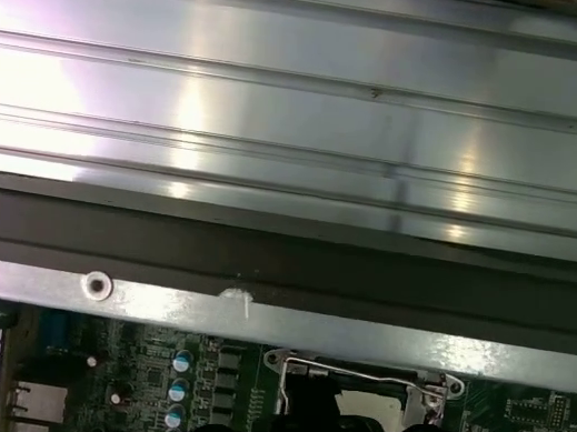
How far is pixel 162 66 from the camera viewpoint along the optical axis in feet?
0.807

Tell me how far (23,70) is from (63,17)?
37mm

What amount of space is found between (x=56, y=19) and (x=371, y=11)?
175 mm

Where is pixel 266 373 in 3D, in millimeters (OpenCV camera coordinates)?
(-11, 82, 225)

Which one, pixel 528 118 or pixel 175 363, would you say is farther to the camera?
pixel 528 118

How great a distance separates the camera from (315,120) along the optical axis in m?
0.249

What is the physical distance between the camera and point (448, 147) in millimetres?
249

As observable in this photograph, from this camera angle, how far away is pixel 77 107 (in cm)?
24.5

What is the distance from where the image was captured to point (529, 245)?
0.809ft

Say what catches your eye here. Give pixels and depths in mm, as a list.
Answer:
- worktop slats (265,120): 248 mm
- socket (364,388): 219 mm

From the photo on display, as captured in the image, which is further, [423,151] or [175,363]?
[423,151]

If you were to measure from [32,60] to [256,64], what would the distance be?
0.124 metres

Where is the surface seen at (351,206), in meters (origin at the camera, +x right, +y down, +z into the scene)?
(0.036, -0.006, 0.251)

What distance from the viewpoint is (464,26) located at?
9.60 inches

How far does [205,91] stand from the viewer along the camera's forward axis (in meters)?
0.247

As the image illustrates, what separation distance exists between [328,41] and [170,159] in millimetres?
110

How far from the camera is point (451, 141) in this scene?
0.248m
